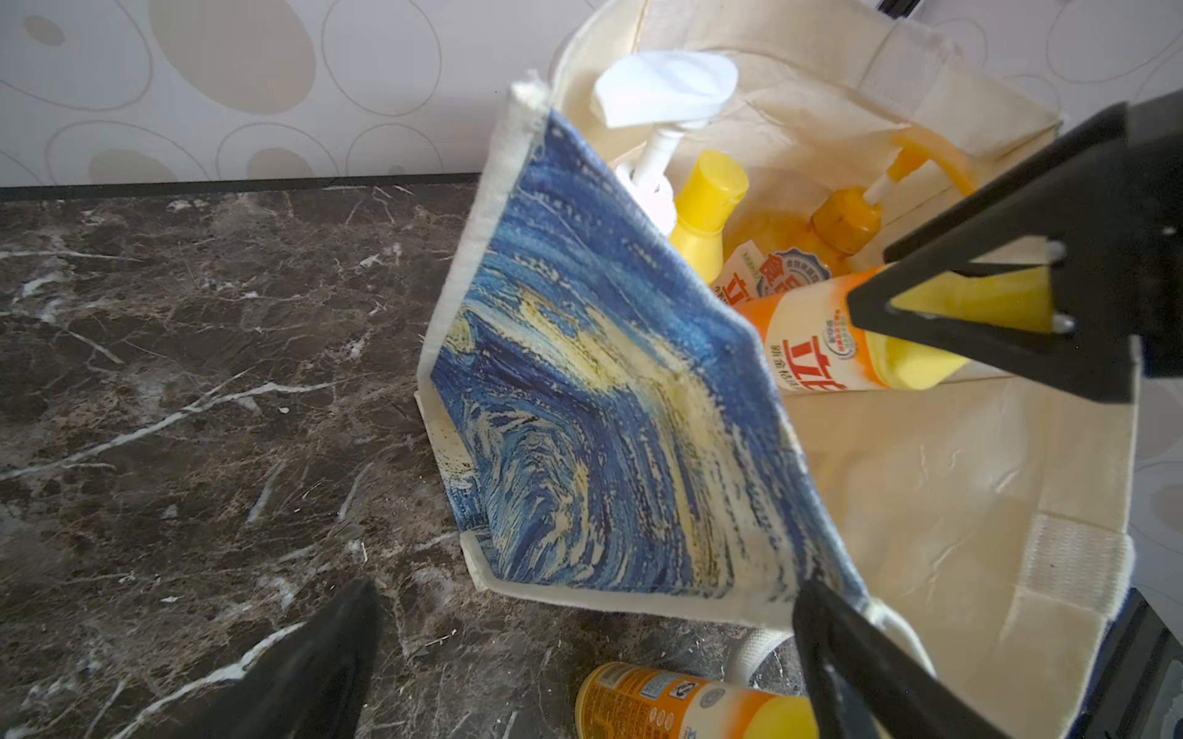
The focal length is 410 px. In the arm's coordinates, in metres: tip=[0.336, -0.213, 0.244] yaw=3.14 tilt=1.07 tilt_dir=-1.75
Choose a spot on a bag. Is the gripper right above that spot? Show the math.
Bag: at (552, 337)
Going straight down, the gripper lands at: (485, 636)
Offset right in the picture: about -0.007 m, after correcting for the viewing angle (in raw pixels, the point is right of the landing spot)
Offset up in the picture: about 0.082 m
Picture right, in the arm's axes = (cos(yaw), sin(yaw)) = (cos(3.14), sin(3.14)) = (-1.000, 0.002)
Picture up, in the arm's axes = (-sin(yaw), cos(yaw)) = (-0.002, -1.000)
Move = offset right * picture right + offset up * picture up = -0.007 * (-1.000, 0.002) + 0.082 * (-0.002, -1.000) = (0.007, -0.082) m
Goal = tip + move = (0.336, -0.213) + (0.007, -0.082) = (0.343, -0.295) m
Distance to move = sqrt(0.007^2 + (-0.082)^2) = 0.082 m
Lined up (within 0.02 m)? 0.082 >= 0.02, so no
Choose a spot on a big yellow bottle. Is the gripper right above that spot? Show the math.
Big yellow bottle: at (634, 701)
Going straight down, the gripper lands at: (485, 636)
Offset right in the picture: about 0.068 m
Offset up in the picture: about -0.029 m
Picture right, in the arm's axes = (cos(yaw), sin(yaw)) = (cos(3.14), sin(3.14)) = (-1.000, 0.002)
Picture up, in the arm's axes = (-sin(yaw), cos(yaw)) = (-0.002, -1.000)
Move = offset right * picture right + offset up * picture up = 0.068 * (-1.000, 0.002) + (-0.029) * (-0.002, -1.000) = (-0.068, 0.029) m
Goal = tip + move = (0.336, -0.213) + (-0.068, 0.029) = (0.268, -0.184) m
Distance to move = sqrt((-0.068)^2 + 0.029^2) = 0.074 m
Lined up (within 0.02 m)? 0.074 >= 0.02, so no
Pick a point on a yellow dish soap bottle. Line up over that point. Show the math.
Yellow dish soap bottle: at (782, 252)
Going straight down, the gripper lands at: (485, 636)
Offset right in the picture: about 0.142 m
Offset up in the picture: about 0.190 m
Picture right, in the arm's axes = (cos(yaw), sin(yaw)) = (cos(3.14), sin(3.14)) = (-1.000, 0.002)
Picture up, in the arm's axes = (-sin(yaw), cos(yaw)) = (-0.002, -1.000)
Move = offset right * picture right + offset up * picture up = 0.142 * (-1.000, 0.002) + 0.190 * (-0.002, -1.000) = (-0.142, -0.190) m
Goal = tip + move = (0.336, -0.213) + (-0.142, -0.190) = (0.194, -0.403) m
Distance to move = sqrt((-0.142)^2 + (-0.190)^2) = 0.237 m
Already lined up (within 0.02 m)? 0.237 >= 0.02, so no
